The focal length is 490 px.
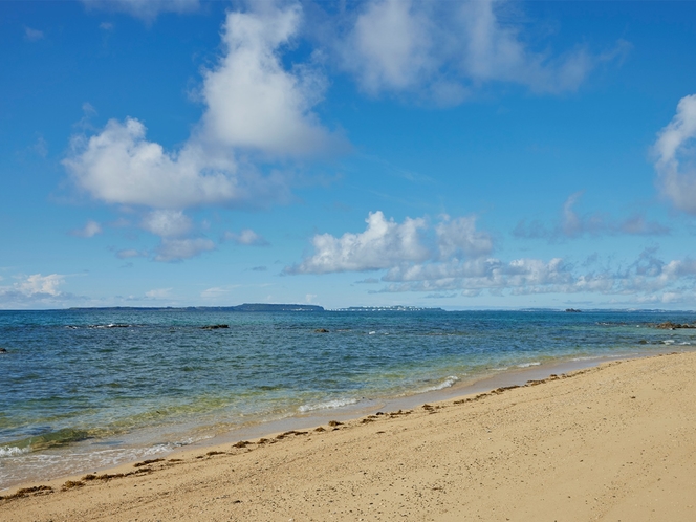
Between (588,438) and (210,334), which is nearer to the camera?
(588,438)

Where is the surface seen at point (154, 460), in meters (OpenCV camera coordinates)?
(-3.92, 4.10, 10.36)

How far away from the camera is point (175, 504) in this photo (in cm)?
723

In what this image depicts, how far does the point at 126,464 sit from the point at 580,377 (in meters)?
16.1

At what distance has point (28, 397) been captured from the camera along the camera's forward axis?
58.4 ft

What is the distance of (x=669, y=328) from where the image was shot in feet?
231

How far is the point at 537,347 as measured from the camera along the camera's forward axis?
39394 millimetres

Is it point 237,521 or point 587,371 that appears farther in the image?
point 587,371

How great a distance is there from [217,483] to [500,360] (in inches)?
972

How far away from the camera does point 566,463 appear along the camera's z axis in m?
7.46

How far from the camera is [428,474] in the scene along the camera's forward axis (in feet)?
24.7

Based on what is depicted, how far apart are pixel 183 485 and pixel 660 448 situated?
7.92 meters

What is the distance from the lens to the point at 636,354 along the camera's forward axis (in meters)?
31.9

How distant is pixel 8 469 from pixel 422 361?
2199cm

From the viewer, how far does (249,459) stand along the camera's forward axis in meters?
9.53

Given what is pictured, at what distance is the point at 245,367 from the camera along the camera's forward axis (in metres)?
26.2

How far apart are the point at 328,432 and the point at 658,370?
13758 mm

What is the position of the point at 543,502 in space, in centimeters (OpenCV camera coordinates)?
(254, 314, 611)

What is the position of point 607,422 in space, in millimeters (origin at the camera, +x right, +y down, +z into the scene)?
(5444, 3411, 9776)

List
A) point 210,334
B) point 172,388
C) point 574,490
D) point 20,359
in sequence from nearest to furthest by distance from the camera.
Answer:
point 574,490 → point 172,388 → point 20,359 → point 210,334

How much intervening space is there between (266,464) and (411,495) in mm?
3307

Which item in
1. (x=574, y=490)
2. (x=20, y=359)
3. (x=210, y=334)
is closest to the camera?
(x=574, y=490)

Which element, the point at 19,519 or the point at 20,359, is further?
the point at 20,359
